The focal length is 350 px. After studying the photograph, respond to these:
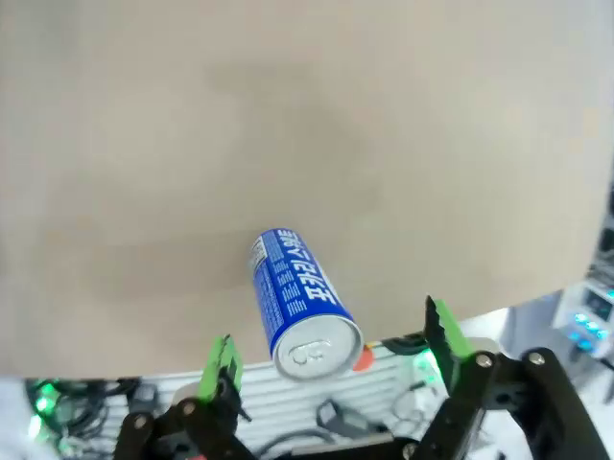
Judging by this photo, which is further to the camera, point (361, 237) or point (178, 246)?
point (361, 237)

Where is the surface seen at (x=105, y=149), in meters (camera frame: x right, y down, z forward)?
(-0.166, -0.077, 0.233)

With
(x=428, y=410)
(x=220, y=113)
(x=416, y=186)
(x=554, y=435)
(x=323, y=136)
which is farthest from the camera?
(x=428, y=410)

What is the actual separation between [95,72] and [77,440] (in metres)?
0.62

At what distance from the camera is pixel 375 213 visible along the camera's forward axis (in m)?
0.32

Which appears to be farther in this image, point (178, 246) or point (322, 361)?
point (178, 246)

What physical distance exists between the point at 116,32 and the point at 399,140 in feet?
0.84

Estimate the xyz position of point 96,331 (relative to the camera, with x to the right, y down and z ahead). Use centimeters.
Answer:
(-21.7, 8.5, 29.1)

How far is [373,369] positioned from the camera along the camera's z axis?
1.930 ft

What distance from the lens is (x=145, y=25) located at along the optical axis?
8.04 inches

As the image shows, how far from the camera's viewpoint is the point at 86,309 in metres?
0.28

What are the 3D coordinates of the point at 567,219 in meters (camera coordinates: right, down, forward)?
(0.362, -0.037, 0.402)

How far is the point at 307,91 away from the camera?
0.26 meters

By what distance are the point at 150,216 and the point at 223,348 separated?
18.5 centimetres

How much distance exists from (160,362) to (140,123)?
0.24 metres

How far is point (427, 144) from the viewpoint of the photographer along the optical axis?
0.996 feet

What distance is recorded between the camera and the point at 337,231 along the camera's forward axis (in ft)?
1.03

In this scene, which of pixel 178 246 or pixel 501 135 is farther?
pixel 501 135

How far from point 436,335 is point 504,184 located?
29.4cm

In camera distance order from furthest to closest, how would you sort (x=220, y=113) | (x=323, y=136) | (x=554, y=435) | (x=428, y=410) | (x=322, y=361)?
(x=428, y=410) > (x=323, y=136) > (x=220, y=113) > (x=322, y=361) > (x=554, y=435)

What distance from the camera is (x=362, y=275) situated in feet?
1.12

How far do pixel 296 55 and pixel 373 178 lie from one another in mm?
127

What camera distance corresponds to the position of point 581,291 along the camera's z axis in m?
1.88
